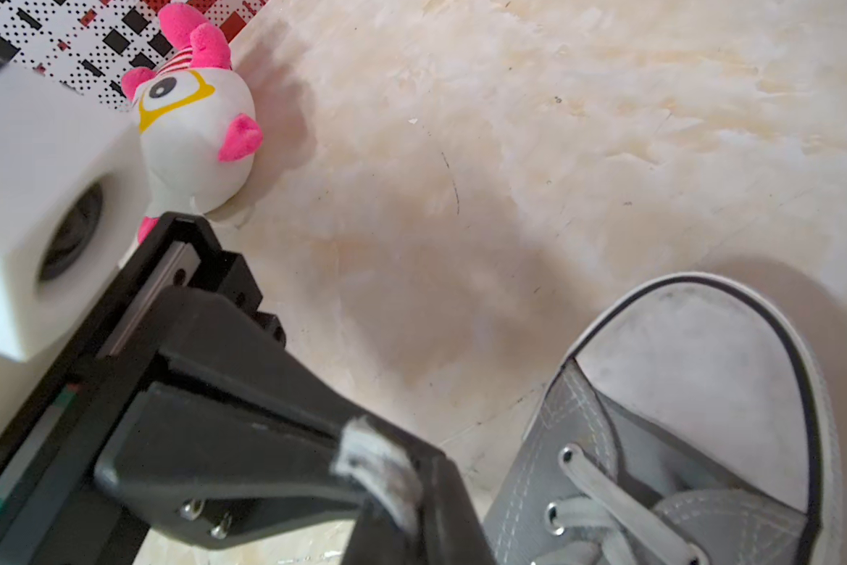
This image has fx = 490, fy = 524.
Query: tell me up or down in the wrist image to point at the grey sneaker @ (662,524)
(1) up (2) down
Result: 2
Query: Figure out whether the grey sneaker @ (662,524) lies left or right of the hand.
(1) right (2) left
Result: 1
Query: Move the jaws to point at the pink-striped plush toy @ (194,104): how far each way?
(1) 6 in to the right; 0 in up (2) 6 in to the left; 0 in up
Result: 2
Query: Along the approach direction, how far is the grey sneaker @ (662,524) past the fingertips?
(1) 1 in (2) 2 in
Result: 1
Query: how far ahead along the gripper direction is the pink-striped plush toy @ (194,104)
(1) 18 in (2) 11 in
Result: 2
